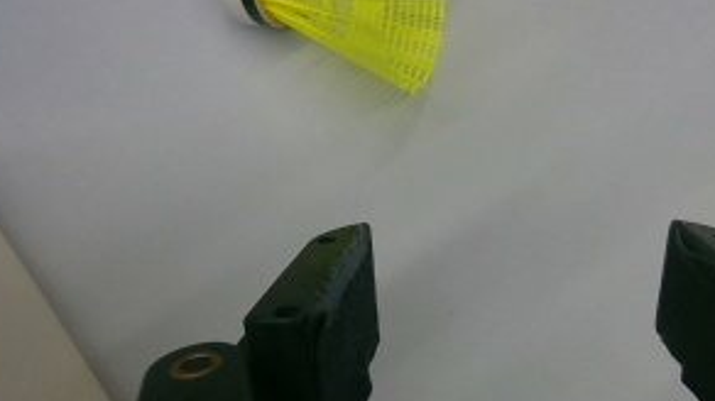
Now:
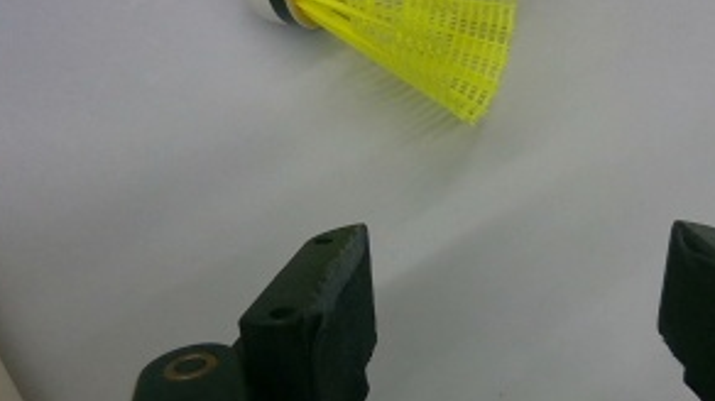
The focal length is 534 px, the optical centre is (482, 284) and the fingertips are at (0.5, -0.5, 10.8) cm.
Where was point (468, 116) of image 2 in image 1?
[411, 88]
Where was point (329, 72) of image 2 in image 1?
[295, 65]
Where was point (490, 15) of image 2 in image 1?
[425, 8]
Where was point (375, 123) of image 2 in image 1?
[336, 103]
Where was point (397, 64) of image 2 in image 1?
[353, 51]
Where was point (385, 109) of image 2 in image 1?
[342, 92]
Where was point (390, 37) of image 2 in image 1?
[345, 30]
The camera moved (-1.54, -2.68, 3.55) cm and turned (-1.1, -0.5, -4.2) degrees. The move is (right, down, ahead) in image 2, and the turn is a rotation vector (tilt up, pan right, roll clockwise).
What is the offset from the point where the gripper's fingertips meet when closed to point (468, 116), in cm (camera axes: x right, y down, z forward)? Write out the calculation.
In image 1: (411, 88)
Lens distortion: small
Corrected for the turn = (411, 88) rotated by (1.1, 0.5, 4.2) degrees = (430, 72)
Parallax in y = 72 - 116 = -44 px
Pixels from centre = 72 - 284 = -212 px
Depth = (focal length * move down - pixels from centre * move ahead) / parallax = (534 * (-2.68) - (-212) * 3.55) / (-44) = (-1431.12 - (-752.6)) / (-44) = -678.52 / (-44) = 15.4 cm
Right of the camera = (x - centre x) * depth / focal length = (468 - 482) * 15.4 / 534 = -0.4 cm
Down from the camera = (y - centre y) * depth / focal length = (116 - 284) * 15.4 / 534 = -4.8 cm
From the fingertips = (right, down, depth) - fingertips = (-0.4, -4.8, 15.4) - (0.5, -0.5, 10.8) = (-0.9, -4.3, 4.6) cm
Would closing now pinch that exact spot? no
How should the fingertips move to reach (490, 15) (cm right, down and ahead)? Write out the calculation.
In image 1: (425, 8)
Lens distortion: small
Corrected for the turn = (425, 8) rotated by (1.1, 0.5, 4.2) degrees = (450, -8)
Parallax in x = 450 - 490 = -40 px
Pixels from centre = 450 - 482 = -32 px
Depth = (focal length * move right - pixels from centre * move ahead) / parallax = (534 * (-1.54) - (-32) * 3.55) / (-40) = (-822.36 - (-113.6)) / (-40) = -708.76 / (-40) = 17.7 cm
Right of the camera = (x - centre x) * depth / focal length = (490 - 482) * 17.7 / 534 = 0.3 cm
Down from the camera = (y - centre y) * depth / focal length = (15 - 284) * 17.7 / 534 = -8.9 cm
From the fingertips = (right, down, depth) - fingertips = (0.3, -8.9, 17.7) - (0.5, -0.5, 10.8) = (-0.2, -8.4, 6.9) cm
Would closing now pinch that exact spot? no
